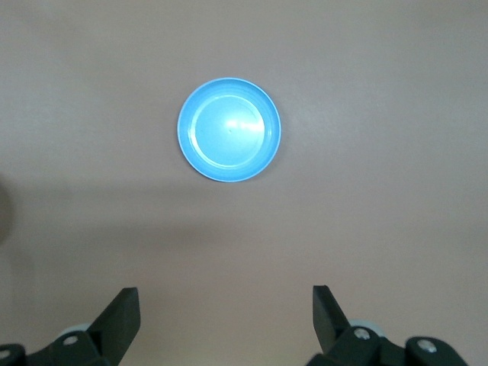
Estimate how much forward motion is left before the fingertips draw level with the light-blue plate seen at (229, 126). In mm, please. Estimated 430 millimetres.
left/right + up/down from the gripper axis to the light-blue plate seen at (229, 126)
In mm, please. Move 16 millimetres left and 124 millimetres up.
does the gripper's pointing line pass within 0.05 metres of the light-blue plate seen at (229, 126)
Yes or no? no
